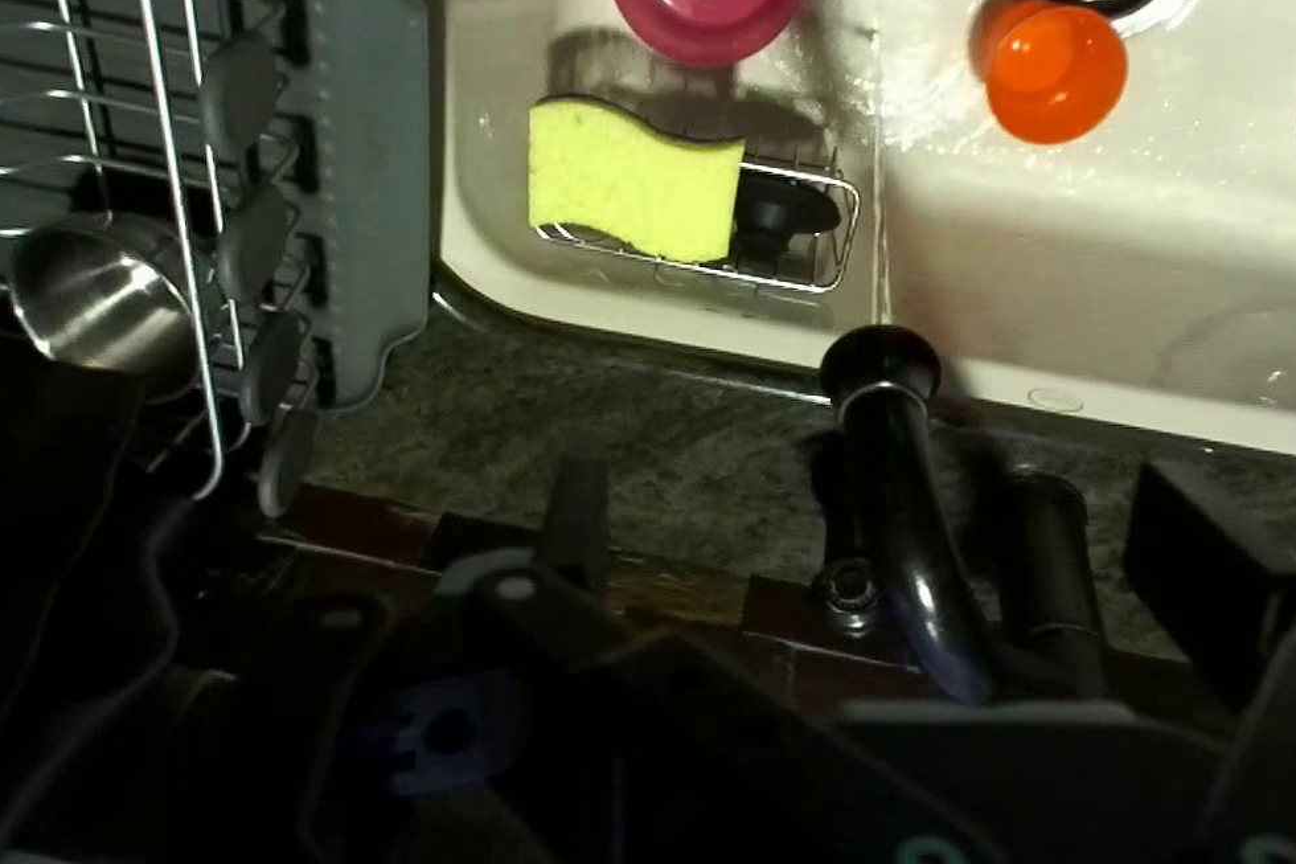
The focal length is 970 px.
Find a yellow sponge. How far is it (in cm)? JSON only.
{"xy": [624, 180], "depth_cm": 52.4}
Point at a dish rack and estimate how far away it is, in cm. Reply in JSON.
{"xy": [36, 39], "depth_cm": 42.8}
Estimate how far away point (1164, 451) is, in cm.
51.5
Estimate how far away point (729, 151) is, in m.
0.513
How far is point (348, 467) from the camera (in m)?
0.608
